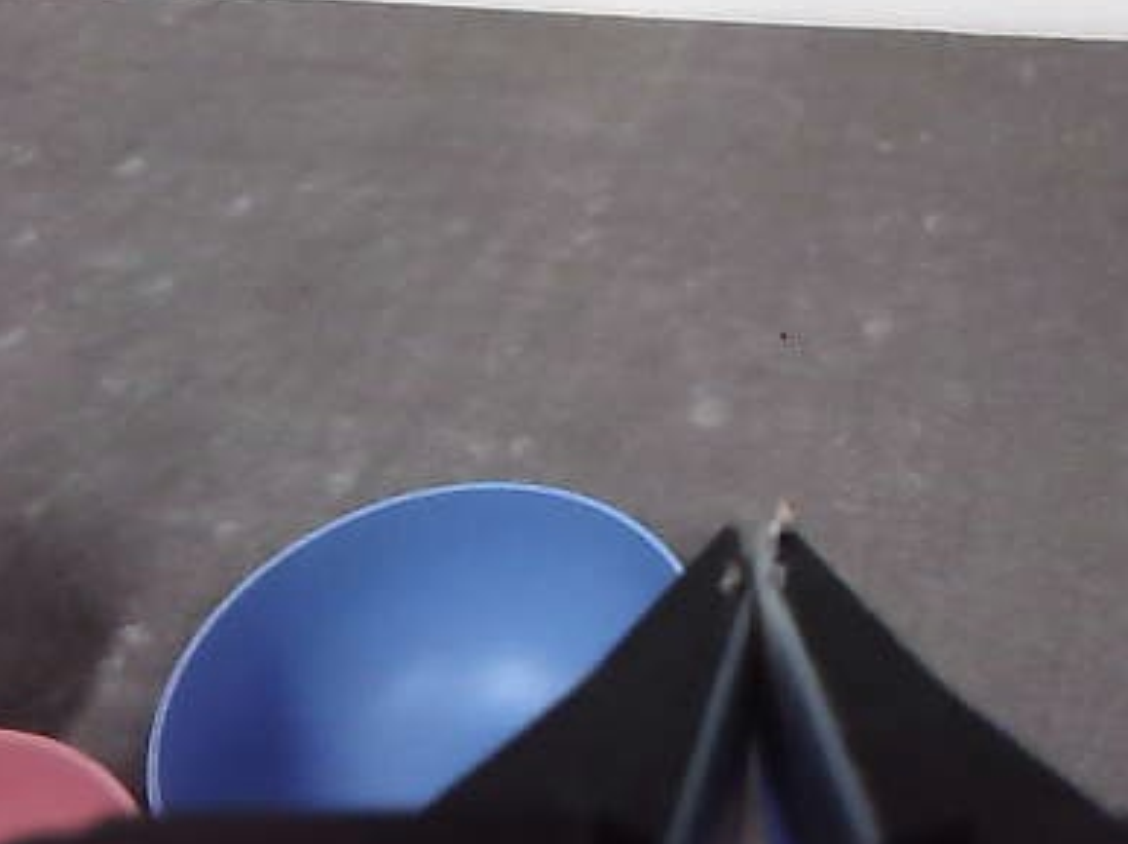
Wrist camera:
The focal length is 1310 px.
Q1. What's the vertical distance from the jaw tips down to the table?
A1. approx. 27.0 centimeters

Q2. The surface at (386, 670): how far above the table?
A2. approx. 2.4 centimeters

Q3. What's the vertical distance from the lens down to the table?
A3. approx. 37.1 centimeters

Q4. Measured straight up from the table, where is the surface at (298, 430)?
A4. approx. 0.0 centimeters

